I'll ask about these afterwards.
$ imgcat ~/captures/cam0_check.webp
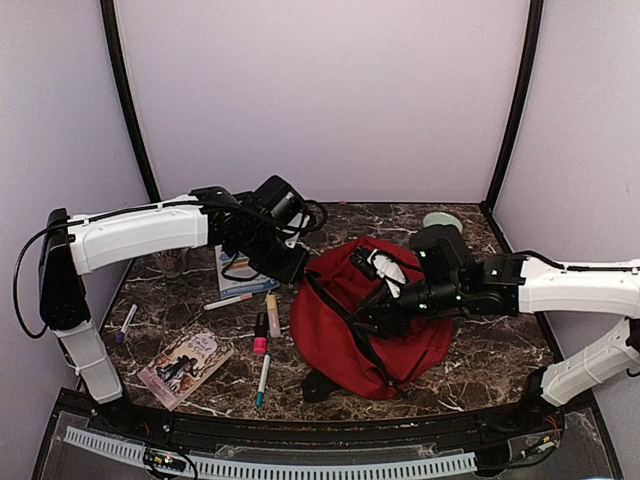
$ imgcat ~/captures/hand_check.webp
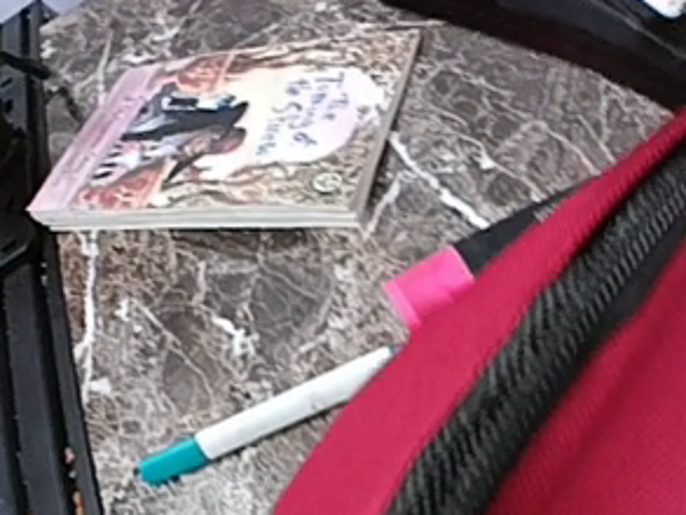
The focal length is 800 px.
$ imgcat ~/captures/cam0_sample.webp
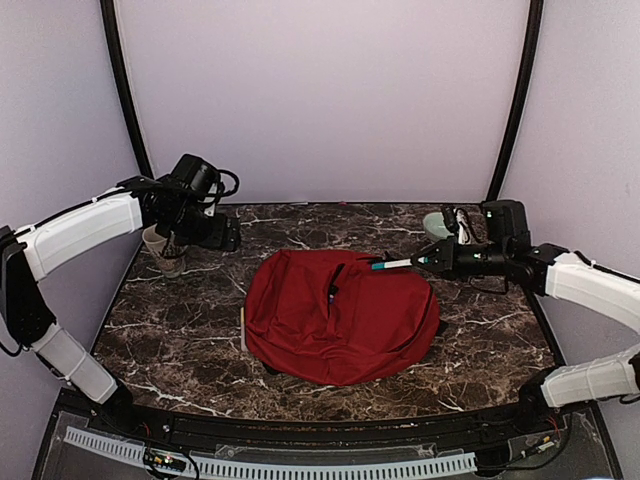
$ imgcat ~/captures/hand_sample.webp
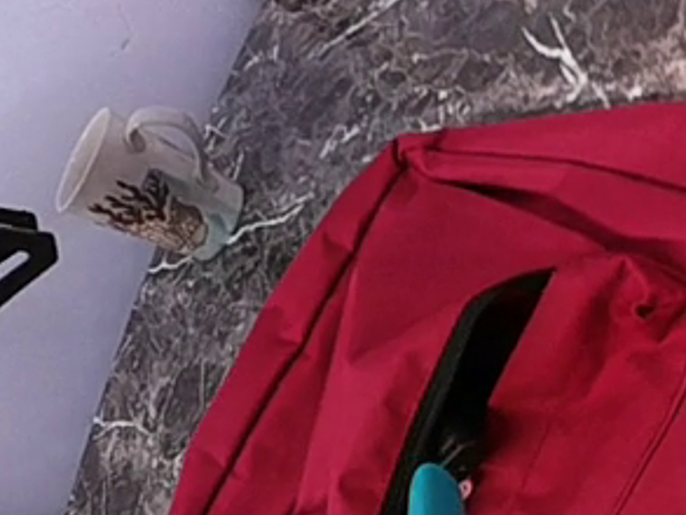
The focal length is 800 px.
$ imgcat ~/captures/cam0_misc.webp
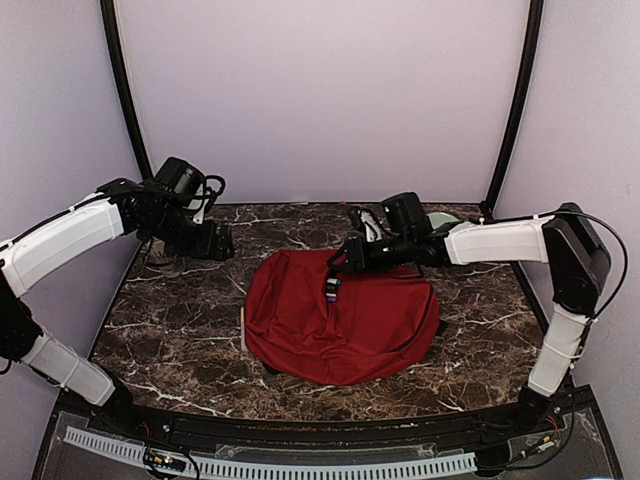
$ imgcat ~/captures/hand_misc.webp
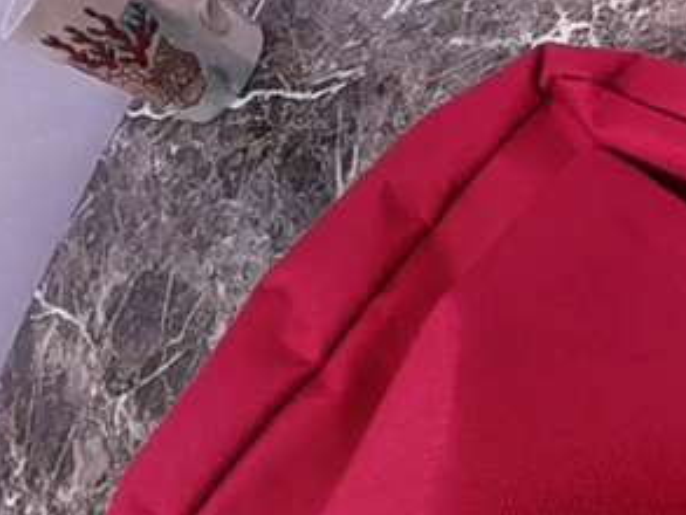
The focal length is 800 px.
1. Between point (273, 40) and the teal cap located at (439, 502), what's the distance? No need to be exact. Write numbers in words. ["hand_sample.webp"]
seventy centimetres
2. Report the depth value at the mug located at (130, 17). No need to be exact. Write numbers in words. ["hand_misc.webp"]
forty-two centimetres
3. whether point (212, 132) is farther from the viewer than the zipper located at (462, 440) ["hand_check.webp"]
yes
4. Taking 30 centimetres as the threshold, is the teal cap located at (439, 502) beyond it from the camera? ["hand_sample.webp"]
no
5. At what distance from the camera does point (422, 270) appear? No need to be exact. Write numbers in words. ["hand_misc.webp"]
twenty-four centimetres
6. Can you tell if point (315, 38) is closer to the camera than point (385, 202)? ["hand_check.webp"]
no
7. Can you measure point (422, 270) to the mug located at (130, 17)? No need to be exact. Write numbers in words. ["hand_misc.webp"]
twenty-seven centimetres
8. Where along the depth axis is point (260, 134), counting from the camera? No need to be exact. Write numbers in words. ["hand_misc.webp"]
forty-four centimetres
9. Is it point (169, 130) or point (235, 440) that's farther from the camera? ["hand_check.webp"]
point (169, 130)
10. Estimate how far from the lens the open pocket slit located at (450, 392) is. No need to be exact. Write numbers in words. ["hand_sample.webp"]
twenty-nine centimetres
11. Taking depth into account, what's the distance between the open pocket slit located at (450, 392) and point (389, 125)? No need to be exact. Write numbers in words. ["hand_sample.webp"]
twenty-nine centimetres
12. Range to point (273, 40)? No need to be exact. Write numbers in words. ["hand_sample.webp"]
eighty centimetres
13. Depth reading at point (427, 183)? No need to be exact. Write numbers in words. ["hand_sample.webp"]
forty-one centimetres
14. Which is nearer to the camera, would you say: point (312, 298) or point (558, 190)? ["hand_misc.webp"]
point (558, 190)
